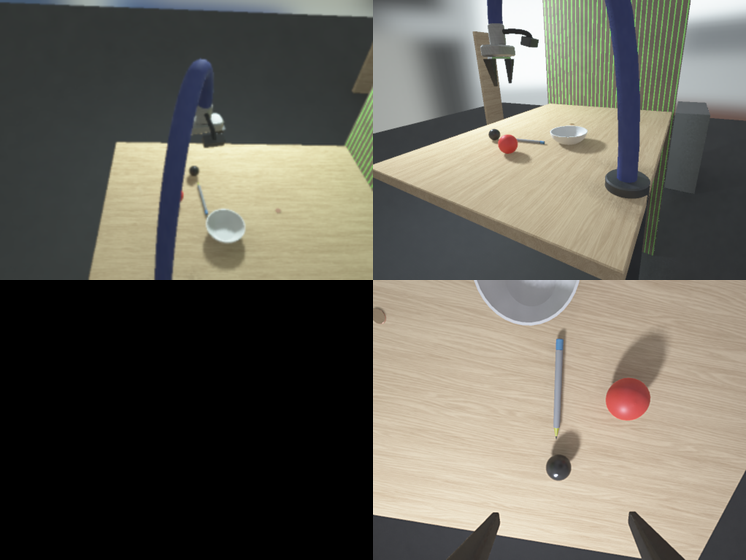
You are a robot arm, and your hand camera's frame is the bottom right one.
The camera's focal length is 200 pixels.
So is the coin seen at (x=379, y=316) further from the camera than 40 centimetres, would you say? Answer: no
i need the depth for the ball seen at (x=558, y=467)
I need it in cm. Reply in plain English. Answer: The camera is separated from the ball seen at (x=558, y=467) by 28.5 centimetres.
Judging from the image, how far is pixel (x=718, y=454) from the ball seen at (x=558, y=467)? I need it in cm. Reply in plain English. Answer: Taking depth into account, pixel (x=718, y=454) and the ball seen at (x=558, y=467) are 26.0 centimetres apart.
